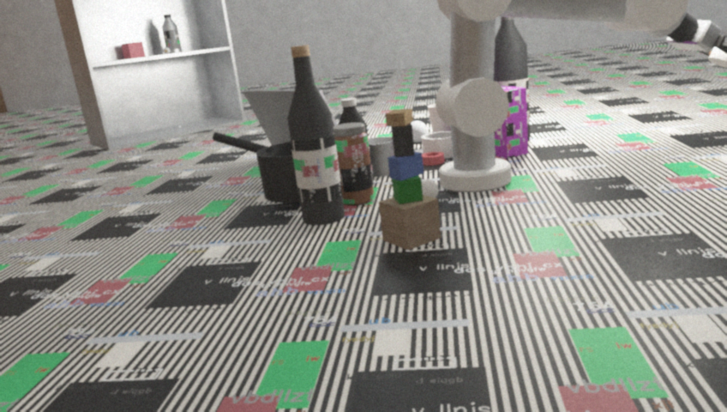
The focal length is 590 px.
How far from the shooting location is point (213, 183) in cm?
142.7

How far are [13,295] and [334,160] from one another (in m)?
0.533

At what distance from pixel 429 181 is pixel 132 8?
1803 millimetres

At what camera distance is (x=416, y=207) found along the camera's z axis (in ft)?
2.798

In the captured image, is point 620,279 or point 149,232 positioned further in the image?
point 149,232

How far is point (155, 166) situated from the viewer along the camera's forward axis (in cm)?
172.9

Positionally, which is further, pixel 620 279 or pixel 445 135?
pixel 445 135

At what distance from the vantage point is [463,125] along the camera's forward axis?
41.99 inches

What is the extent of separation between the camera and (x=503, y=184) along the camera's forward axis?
1.108 meters

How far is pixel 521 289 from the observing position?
698 mm

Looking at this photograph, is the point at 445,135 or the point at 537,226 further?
the point at 445,135

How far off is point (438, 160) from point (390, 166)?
50.3 centimetres

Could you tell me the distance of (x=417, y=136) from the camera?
158.4 cm

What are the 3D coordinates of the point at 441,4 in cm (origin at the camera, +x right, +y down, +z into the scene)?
(14.6, -37.4, 109.2)

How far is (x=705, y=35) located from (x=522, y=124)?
15.07 inches

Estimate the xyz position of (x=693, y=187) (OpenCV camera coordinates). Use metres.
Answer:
(0.553, -0.031, 0.982)

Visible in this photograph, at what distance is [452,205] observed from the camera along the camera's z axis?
3.412 ft
